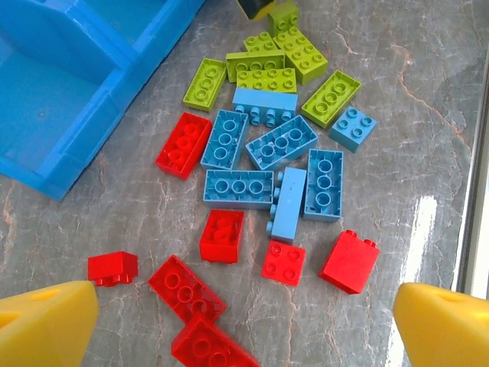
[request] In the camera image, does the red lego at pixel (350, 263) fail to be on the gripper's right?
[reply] No.
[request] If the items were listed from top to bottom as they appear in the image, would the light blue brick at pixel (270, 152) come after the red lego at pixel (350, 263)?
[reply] No.
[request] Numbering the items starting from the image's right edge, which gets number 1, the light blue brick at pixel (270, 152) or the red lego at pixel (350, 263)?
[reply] The red lego.
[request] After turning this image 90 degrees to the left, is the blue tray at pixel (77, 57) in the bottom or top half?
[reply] Bottom.
